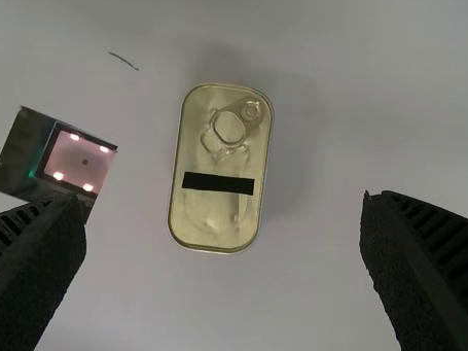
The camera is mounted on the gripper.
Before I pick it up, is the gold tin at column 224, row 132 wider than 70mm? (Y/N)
N
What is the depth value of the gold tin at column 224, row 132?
roughly 242mm
